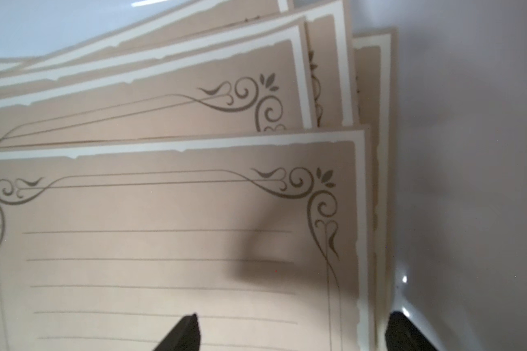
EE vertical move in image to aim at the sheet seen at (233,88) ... Up.
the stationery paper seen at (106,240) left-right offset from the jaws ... Left: 3.1 inches.
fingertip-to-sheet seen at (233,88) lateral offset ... Left: 0.8 inches.
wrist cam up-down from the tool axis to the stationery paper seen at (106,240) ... Up: 0.4 inches.
